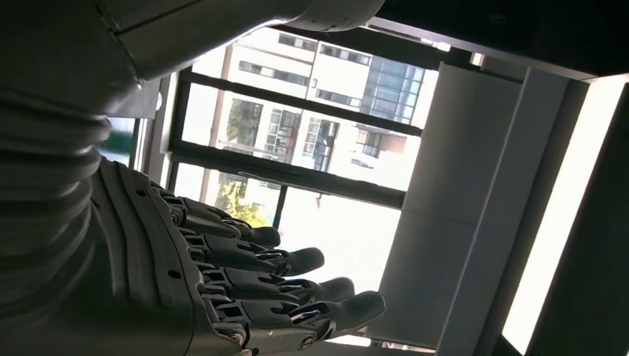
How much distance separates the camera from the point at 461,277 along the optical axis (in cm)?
227.2

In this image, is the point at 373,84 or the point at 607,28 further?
the point at 373,84

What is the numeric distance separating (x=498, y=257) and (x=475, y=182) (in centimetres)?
57.9

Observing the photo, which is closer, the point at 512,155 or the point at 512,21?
the point at 512,21

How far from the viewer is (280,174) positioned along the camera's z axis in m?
2.21

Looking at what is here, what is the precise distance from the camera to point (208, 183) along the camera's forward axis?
225.2 cm

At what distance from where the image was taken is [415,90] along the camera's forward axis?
7.100 feet

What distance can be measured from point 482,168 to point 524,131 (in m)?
0.35

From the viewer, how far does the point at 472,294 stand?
2287mm

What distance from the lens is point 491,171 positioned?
84.23 inches

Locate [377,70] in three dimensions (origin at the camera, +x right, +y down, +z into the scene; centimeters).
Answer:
(43.4, -75.4, 214.0)

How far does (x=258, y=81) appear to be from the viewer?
2150 mm

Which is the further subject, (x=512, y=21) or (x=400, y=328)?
(x=400, y=328)

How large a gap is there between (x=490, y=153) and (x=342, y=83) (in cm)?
109.3

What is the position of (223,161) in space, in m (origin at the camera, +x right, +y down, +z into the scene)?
(-0.609, -0.145, 2.177)

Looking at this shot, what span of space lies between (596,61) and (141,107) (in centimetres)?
81.9

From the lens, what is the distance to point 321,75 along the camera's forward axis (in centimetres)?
214.9

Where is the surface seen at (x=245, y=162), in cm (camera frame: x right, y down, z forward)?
(-45.9, -13.5, 218.4)

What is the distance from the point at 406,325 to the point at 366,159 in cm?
127.6

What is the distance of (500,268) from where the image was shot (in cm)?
225.3

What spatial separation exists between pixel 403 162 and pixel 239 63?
130.9 cm
